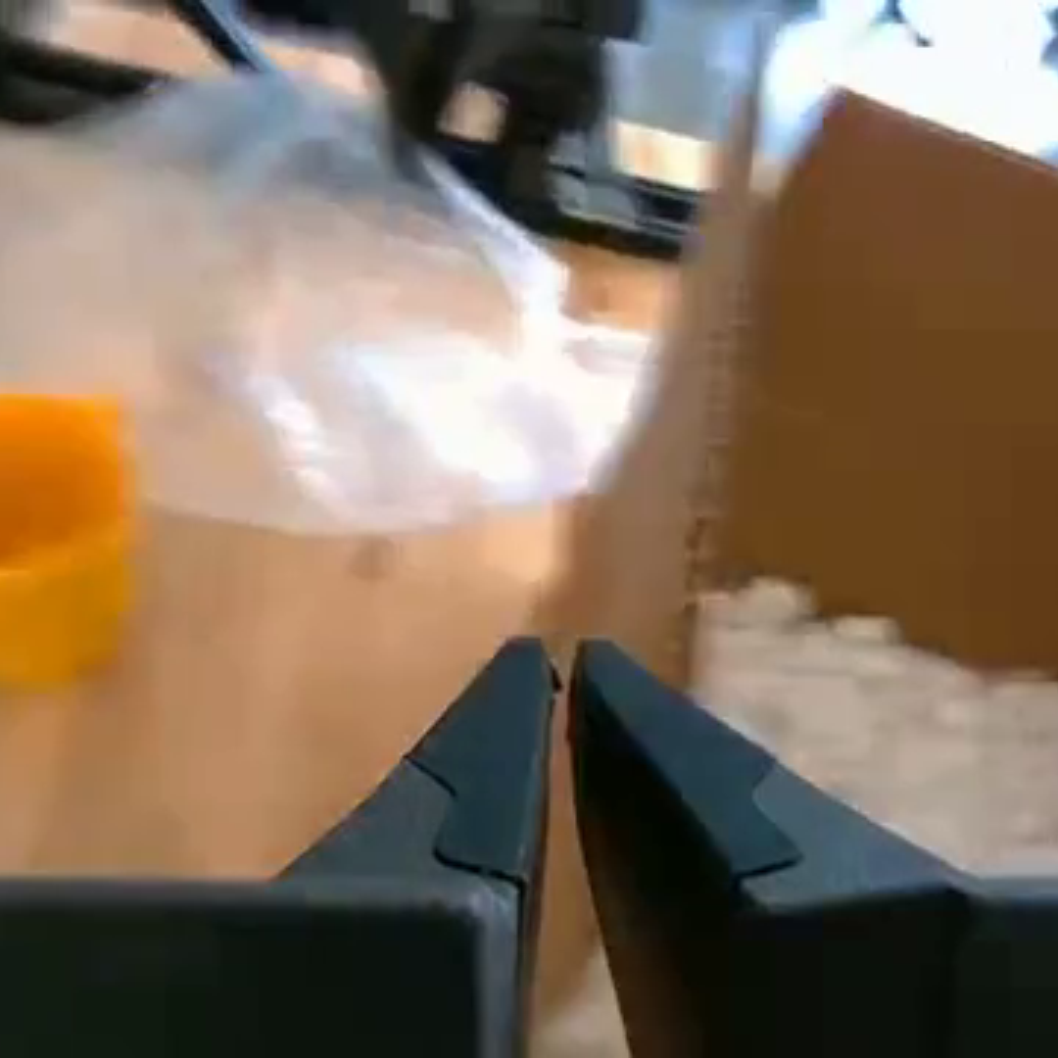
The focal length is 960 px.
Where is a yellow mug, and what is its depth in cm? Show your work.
Position in the image: (1, 501)
Edges: (0, 395), (0, 683)
Apparent size = 683 - 395 = 288 px
True size ≈ 11.4 cm
Distance = focal length · true size / apparent size = 960 · 11.4 / 288 = 38.0 cm
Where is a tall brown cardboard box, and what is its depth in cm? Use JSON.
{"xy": [1018, 351], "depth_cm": 30.7}
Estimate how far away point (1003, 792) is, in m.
0.396
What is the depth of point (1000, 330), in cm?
30.4
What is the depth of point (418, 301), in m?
0.545
